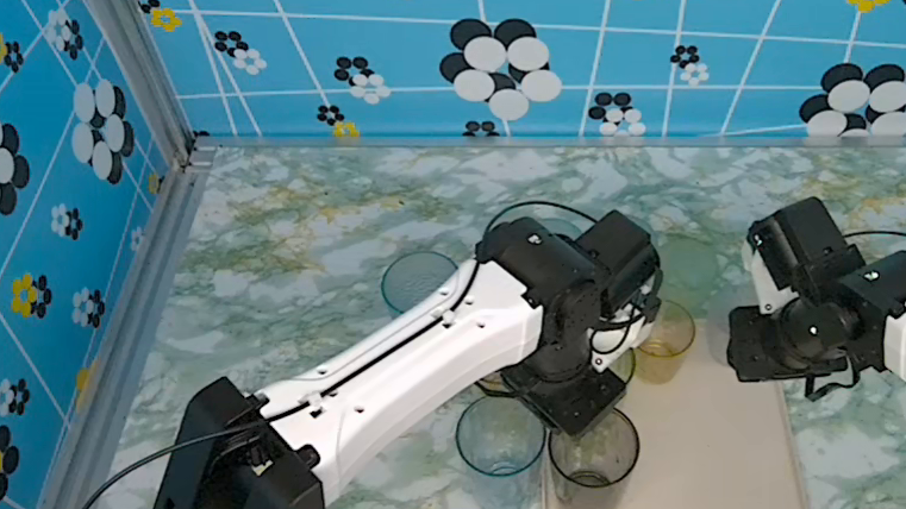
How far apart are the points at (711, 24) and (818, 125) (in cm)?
24.1
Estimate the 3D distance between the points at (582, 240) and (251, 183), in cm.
66.7
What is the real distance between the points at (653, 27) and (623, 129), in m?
0.178
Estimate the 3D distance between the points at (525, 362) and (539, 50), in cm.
58.7
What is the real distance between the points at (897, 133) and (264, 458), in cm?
103.7
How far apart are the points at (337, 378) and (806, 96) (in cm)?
90.7
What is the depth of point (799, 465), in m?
0.917
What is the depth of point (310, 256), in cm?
111.1
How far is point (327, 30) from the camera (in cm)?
113.2
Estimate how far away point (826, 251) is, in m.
0.691
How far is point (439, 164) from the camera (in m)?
1.201
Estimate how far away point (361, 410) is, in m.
0.489
